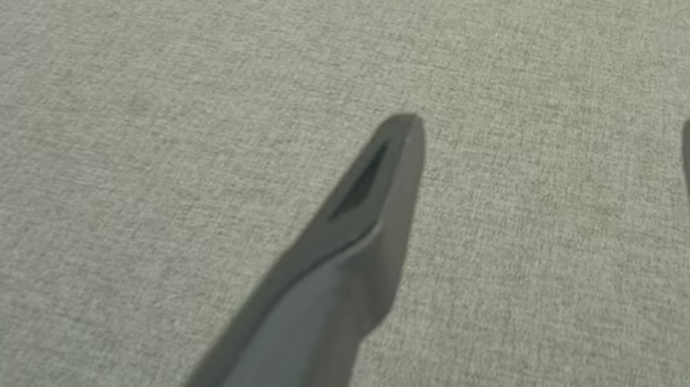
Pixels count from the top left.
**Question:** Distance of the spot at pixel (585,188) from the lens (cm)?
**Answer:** Around 18.9cm.

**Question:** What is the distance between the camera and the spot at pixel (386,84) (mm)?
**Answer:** Approximately 225mm.

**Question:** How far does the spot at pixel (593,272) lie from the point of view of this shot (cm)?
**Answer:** Looks like 17.4cm.

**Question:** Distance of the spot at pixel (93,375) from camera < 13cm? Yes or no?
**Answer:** No

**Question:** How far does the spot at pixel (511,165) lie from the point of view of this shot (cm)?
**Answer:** Maybe 19.8cm.

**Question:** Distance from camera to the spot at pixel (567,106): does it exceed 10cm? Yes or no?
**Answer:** Yes

